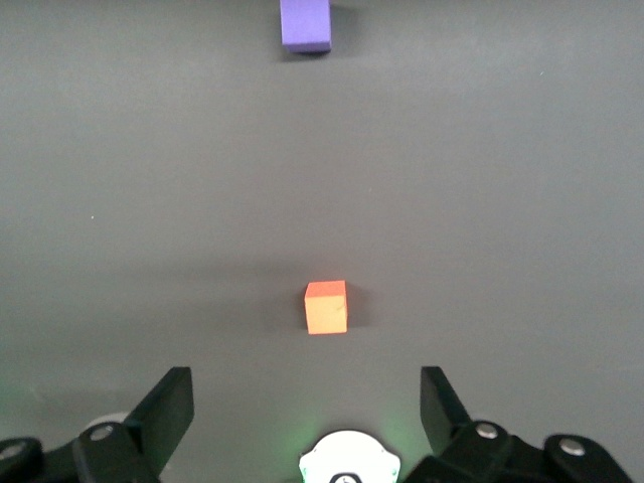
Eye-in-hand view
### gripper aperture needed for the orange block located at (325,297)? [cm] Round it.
My estimate is 6 cm.

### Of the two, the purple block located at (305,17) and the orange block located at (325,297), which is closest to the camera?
That's the purple block.

